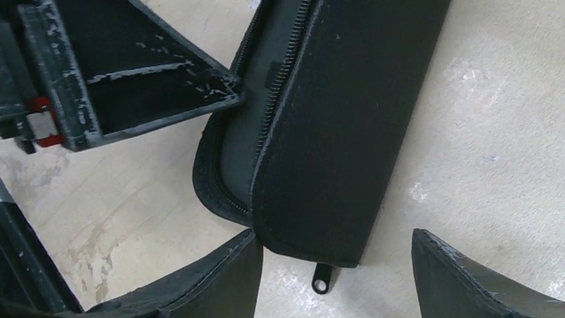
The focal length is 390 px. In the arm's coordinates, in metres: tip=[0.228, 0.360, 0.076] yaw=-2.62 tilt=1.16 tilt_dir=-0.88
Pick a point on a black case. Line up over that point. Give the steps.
Black case: pixel (296, 156)
Going straight down, the gripper lands at: (382, 256)
Offset right in the picture ≈ -0.008 m
Offset up in the picture ≈ 0.029 m
Picture right, in the arm's axes = (cos(yaw), sin(yaw)) = (cos(-2.62), sin(-2.62)) = (-0.867, -0.498)
Picture up, in the arm's axes = (-sin(yaw), cos(yaw)) = (0.498, -0.867)
Move = offset right · picture right + offset up · picture up = -0.008 · (-0.867, -0.498) + 0.029 · (0.498, -0.867) = (0.021, -0.021) m
New position = tip + move = (0.228, 0.360) + (0.021, -0.021) = (0.249, 0.339) m
Distance to move = √(0.021² + (-0.021)²) = 0.030 m
Lined up already (within 0.02 m)? 0.030 ≥ 0.02, so no
